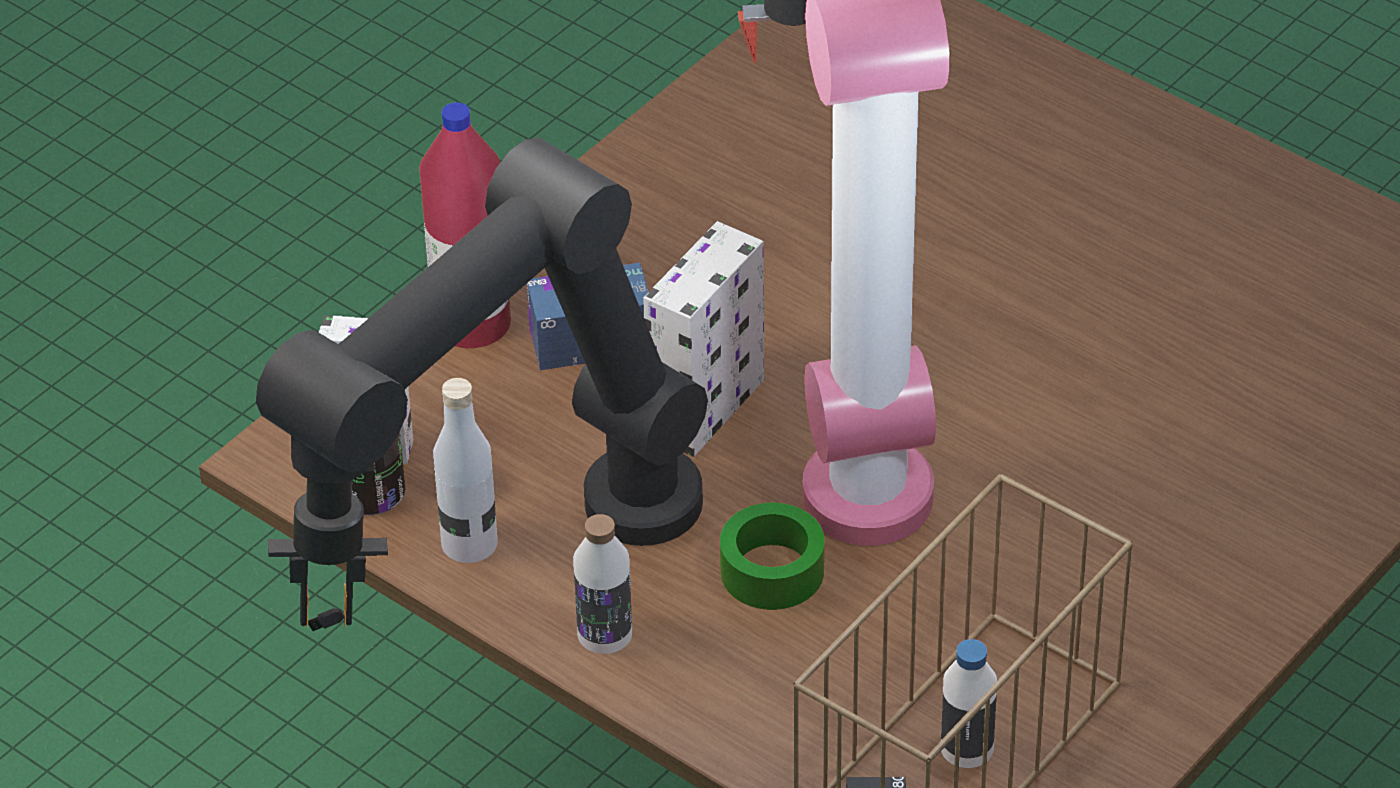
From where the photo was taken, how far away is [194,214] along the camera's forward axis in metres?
5.562

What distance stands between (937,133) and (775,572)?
0.775 m

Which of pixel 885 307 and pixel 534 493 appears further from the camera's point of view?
pixel 534 493

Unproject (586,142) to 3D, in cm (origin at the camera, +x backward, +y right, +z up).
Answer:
(-565.7, -16.1, 35.6)

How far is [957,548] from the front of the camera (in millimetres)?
4247

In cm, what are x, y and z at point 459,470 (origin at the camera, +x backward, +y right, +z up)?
(-414.5, -24.9, -7.9)

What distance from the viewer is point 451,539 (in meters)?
4.225

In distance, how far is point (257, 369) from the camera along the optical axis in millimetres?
5341

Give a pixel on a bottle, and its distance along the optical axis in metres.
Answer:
(464, 479), 4.154 metres

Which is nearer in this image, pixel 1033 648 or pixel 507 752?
pixel 1033 648

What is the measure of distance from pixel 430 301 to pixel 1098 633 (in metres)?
0.759

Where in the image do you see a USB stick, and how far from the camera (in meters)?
[326, 619], 3.916 meters

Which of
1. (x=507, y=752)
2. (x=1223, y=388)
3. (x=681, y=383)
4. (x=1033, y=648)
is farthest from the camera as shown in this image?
(x=507, y=752)

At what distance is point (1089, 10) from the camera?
19.186ft

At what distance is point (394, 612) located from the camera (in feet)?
16.487

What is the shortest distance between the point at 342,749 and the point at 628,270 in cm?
79.2

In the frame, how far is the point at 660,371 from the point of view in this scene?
13.538 feet

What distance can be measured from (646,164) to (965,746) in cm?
98.2

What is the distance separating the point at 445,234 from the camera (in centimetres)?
435.9
